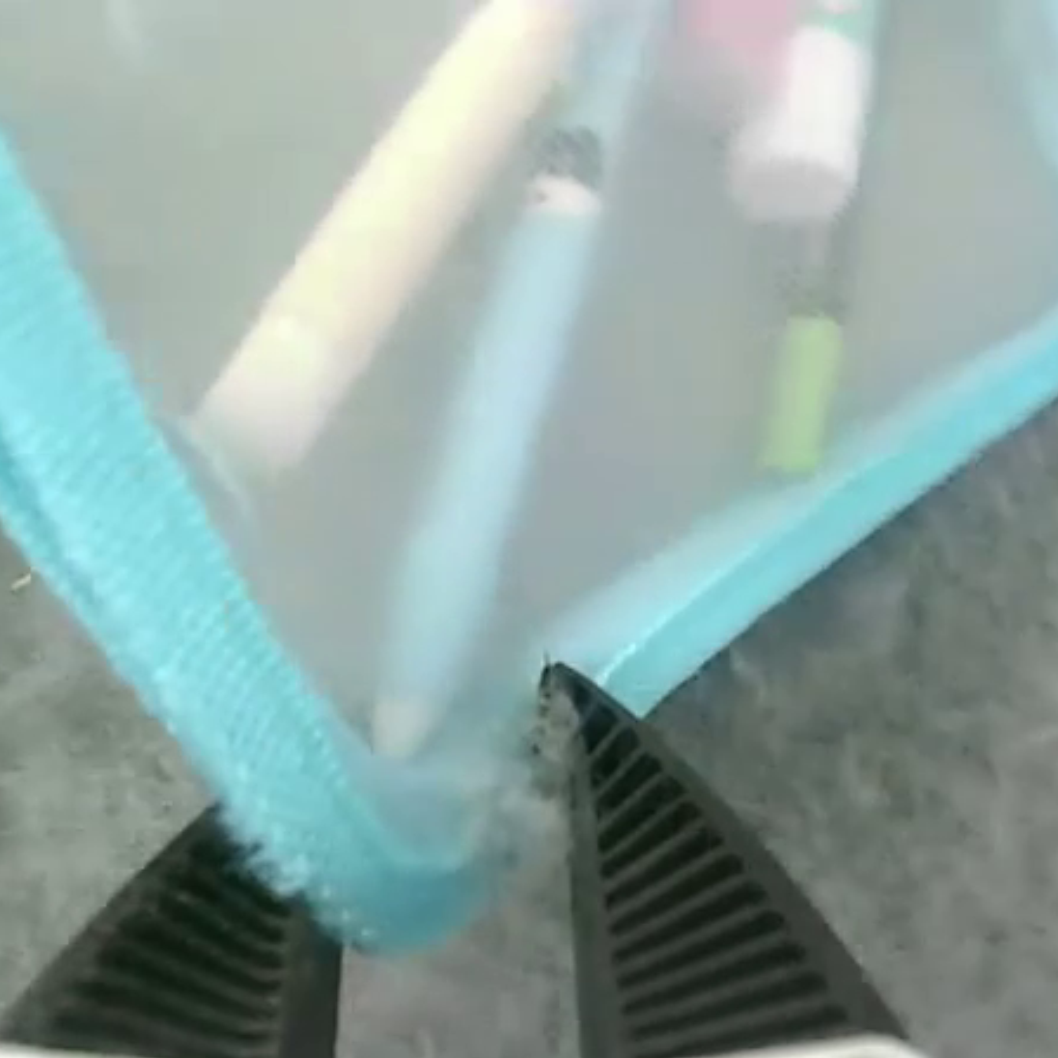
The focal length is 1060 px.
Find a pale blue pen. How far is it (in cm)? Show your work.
Pixel: (518, 353)
Endpoints: (469, 357), (556, 386)
Apparent size = sqrt((556 - 469)^2 + (386 - 357)^2) = 92 px
Real size: about 1.4 cm
Distance = focal length * real size / apparent size = 1060 * 1.4 / 92 = 16.1 cm
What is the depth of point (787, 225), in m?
0.17
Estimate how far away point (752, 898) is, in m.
0.09
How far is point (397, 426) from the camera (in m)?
0.15
